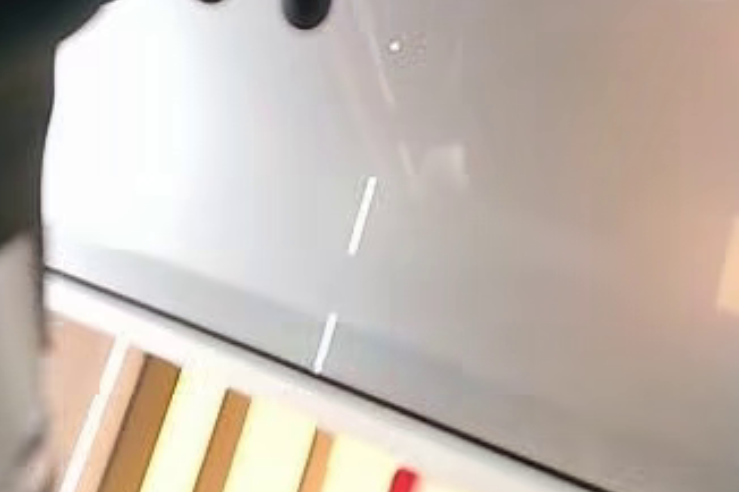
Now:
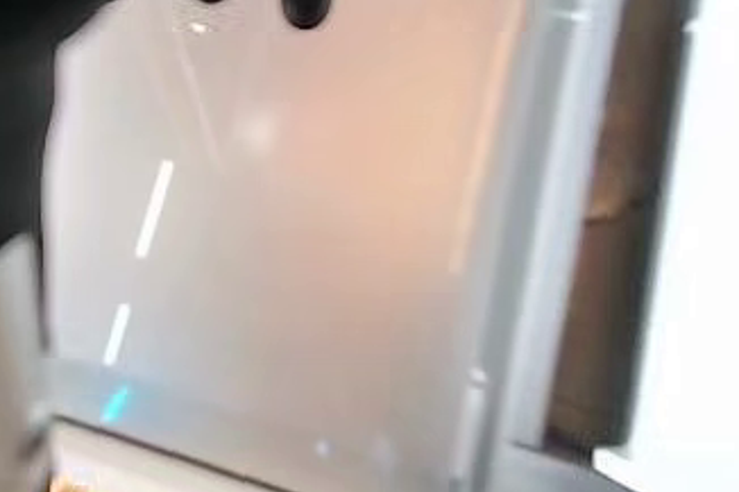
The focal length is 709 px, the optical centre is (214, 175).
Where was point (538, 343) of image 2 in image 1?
out of view
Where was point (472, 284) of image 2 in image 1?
out of view
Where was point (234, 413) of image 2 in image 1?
[529, 400]
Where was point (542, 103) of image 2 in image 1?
out of view
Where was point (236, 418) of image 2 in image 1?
[532, 405]
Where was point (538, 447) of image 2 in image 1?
out of view
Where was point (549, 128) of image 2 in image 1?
out of view
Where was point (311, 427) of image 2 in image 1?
[628, 423]
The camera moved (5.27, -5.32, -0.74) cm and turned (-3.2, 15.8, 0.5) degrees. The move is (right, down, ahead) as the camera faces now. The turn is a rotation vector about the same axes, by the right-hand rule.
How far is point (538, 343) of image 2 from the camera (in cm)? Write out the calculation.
Match in image 1: out of view, so can't triangulate
Estimated depth ≈ 54.2 cm
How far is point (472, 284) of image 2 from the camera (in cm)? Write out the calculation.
Match in image 1: out of view, so can't triangulate
Estimated depth ≈ 50.9 cm
